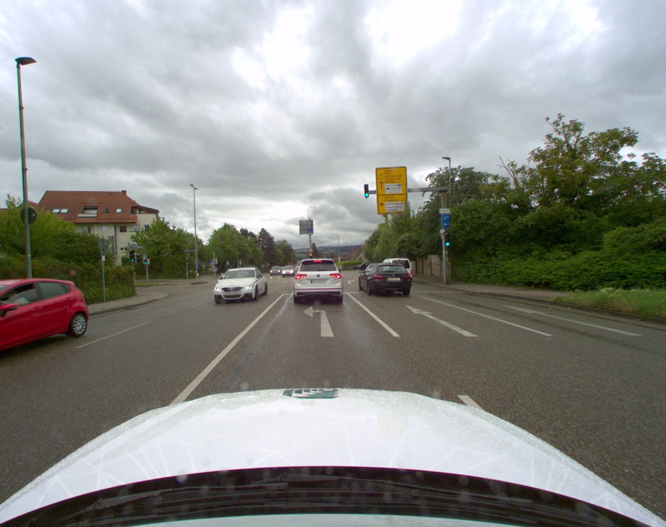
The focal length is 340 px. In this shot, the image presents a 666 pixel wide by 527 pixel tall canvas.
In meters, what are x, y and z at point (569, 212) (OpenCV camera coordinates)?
(12.26, -2.64, 18.82)

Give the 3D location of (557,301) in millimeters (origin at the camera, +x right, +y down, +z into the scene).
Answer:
(7462, 1233, 12049)

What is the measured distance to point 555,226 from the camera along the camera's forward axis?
19.6 m

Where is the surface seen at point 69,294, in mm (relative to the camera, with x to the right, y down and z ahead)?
(-6182, 709, 7447)

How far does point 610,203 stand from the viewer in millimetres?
19845

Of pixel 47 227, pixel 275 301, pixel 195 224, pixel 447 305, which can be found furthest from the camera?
pixel 195 224

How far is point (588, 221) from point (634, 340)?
12843mm

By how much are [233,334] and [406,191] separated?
58.3 ft

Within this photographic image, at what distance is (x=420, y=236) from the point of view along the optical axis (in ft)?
103

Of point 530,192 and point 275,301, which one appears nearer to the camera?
point 275,301

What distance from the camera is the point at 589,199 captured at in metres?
19.2

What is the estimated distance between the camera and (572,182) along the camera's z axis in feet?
59.8

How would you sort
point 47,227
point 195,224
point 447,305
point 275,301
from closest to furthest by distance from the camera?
point 447,305, point 275,301, point 47,227, point 195,224

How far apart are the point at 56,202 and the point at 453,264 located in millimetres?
58508

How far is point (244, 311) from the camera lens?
35.0 ft

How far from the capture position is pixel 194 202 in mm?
35368

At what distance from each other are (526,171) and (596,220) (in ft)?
14.8

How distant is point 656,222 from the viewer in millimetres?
14377

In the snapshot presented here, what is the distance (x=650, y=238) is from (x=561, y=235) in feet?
23.4

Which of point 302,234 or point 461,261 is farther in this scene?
point 302,234

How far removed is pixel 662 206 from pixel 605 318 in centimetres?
1173

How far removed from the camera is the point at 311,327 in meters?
7.74

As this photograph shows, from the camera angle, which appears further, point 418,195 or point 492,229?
point 418,195
